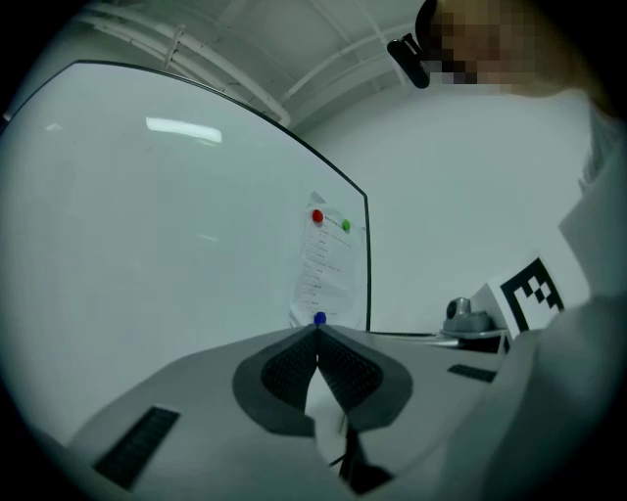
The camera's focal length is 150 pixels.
[request] Let me know the depth of the spot at pixel (278, 313). Report lengths in mm. Format: JSON
[reply] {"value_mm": 221}
[request] How much distance lies between the spot at pixel (212, 162) and the spot at pixel (319, 331), point to point? Report lengths in mm. Format: JSON
[reply] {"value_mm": 280}
[request] Which is the more faraway one, the spot at pixel (192, 244) or the spot at pixel (294, 220)? Format: JSON
[reply] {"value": "spot at pixel (294, 220)"}
[request] What's the z-distance of the spot at pixel (319, 331) from the camera? Report lengths in mm. Format: JSON
[reply] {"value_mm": 100}
